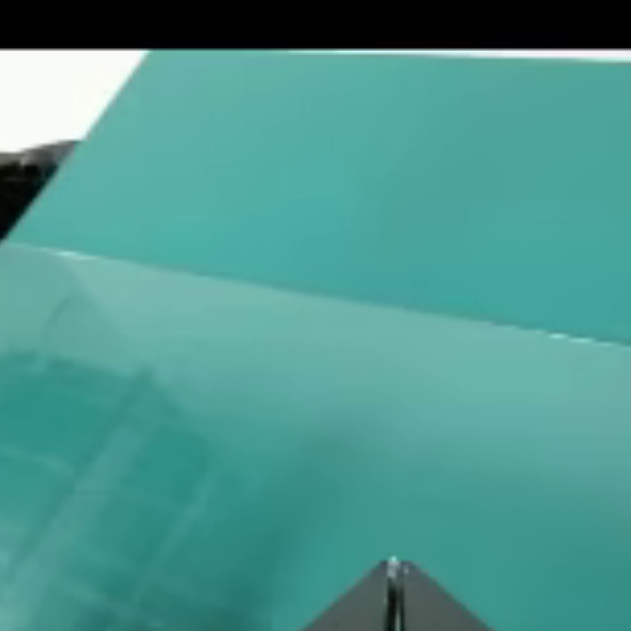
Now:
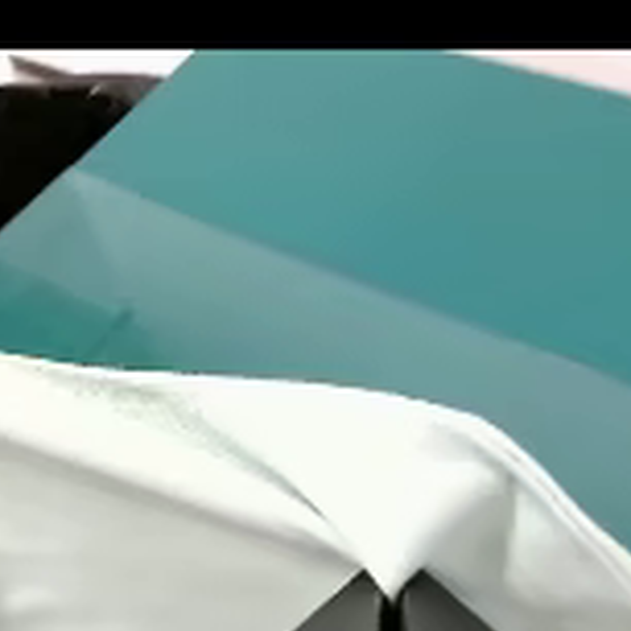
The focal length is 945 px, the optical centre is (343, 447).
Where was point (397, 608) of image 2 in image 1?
on the gripper
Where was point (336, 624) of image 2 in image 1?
on the gripper
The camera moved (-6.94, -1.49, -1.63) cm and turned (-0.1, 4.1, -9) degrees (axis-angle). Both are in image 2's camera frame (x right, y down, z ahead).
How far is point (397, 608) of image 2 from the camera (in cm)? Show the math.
In image 1: it moves with the camera, so can't triangulate
Depth by eye ≈ 14.7 cm
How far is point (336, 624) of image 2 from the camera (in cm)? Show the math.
In image 1: it moves with the camera, so can't triangulate
Depth by eye ≈ 13.6 cm
